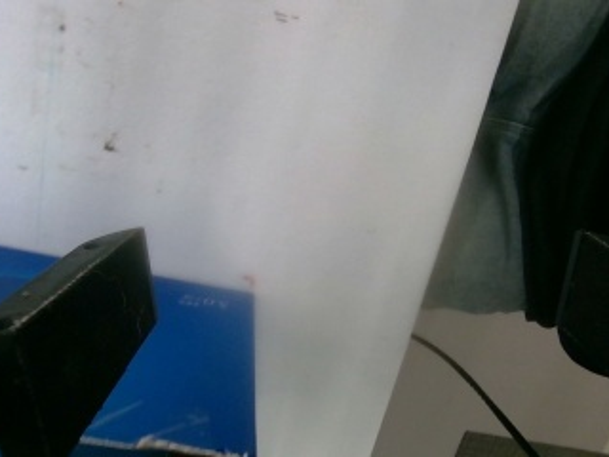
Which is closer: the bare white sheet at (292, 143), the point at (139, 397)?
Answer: The point at (139, 397)
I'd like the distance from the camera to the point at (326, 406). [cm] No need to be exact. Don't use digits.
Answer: Thirty-six centimetres
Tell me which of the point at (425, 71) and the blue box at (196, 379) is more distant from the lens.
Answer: The point at (425, 71)
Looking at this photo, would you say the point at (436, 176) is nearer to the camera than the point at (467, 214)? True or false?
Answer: True
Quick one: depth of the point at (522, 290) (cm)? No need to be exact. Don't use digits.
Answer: Forty-six centimetres
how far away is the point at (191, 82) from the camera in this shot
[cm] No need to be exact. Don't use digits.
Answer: Twenty-eight centimetres
